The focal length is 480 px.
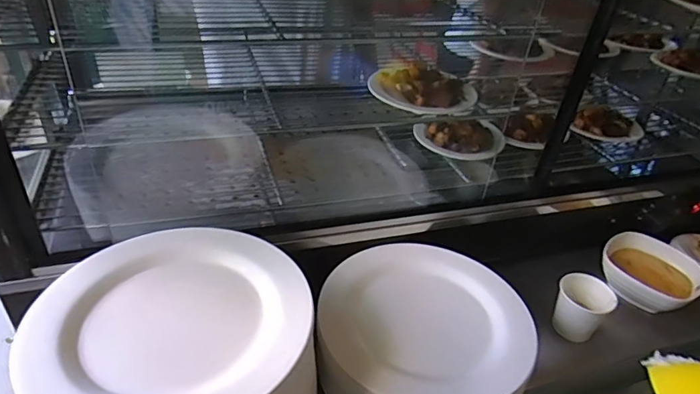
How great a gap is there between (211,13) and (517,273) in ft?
2.640

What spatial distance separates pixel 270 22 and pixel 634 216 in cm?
81.7

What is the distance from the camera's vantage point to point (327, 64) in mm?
1136

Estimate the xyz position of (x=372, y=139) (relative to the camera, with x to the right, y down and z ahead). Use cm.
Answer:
(4.1, -10.4, 86.4)

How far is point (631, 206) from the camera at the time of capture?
79.2 cm

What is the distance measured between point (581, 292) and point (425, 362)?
0.943ft

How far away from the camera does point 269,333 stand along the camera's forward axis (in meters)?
0.427

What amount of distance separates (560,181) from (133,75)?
0.868 m

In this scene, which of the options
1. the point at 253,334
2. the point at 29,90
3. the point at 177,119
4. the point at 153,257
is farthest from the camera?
the point at 177,119

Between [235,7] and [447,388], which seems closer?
[447,388]

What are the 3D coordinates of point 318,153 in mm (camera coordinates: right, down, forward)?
(-54, -74, 807)

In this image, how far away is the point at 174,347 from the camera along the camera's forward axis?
1.357ft

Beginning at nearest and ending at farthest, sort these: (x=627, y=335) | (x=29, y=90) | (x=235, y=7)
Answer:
(x=29, y=90) < (x=627, y=335) < (x=235, y=7)

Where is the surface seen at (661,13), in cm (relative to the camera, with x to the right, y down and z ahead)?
(64.5, -37.9, 98.4)

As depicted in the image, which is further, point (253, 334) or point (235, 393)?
point (253, 334)

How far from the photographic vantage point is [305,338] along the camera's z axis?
16.49 inches

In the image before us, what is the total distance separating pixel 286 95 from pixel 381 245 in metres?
0.419

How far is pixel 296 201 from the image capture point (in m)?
0.696

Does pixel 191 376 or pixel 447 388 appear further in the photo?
pixel 447 388

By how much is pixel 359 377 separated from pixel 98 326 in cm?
24.8

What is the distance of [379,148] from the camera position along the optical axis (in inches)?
32.98

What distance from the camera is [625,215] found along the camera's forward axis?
31.23 inches

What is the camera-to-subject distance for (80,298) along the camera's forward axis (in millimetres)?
437
